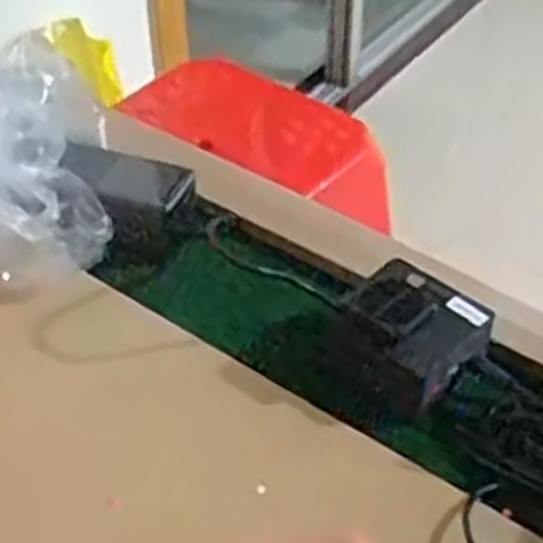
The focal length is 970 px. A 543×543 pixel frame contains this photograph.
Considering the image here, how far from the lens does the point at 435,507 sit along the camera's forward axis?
0.532 meters

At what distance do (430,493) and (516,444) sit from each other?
60mm

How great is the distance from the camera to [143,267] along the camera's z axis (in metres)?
0.661

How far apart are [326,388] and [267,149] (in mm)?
562

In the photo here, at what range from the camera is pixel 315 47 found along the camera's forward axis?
2.500 metres

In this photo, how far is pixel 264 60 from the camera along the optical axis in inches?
94.45

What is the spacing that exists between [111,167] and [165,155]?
69mm

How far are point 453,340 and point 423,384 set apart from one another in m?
0.032

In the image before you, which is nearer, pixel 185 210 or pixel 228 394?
pixel 228 394

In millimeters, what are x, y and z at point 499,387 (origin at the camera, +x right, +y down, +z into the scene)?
(130, 67, 570)

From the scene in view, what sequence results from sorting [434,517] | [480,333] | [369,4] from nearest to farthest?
[434,517] < [480,333] < [369,4]

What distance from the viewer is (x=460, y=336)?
58.2 cm

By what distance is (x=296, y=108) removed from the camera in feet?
3.676

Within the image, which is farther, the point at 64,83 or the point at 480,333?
the point at 64,83

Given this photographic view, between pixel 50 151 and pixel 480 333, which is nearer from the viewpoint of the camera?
pixel 480 333

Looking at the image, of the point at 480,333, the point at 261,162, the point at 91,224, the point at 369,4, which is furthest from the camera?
the point at 369,4

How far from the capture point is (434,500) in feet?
1.751

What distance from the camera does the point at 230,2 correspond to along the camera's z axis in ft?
8.052

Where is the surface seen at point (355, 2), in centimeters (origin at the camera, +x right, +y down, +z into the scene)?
(19.3, -62.7, 234.1)

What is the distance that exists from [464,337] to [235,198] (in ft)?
0.694

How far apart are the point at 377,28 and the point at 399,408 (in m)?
1.986

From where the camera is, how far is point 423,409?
577 mm

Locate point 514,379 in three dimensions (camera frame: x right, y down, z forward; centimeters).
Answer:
(14.2, 6.4, 58.4)
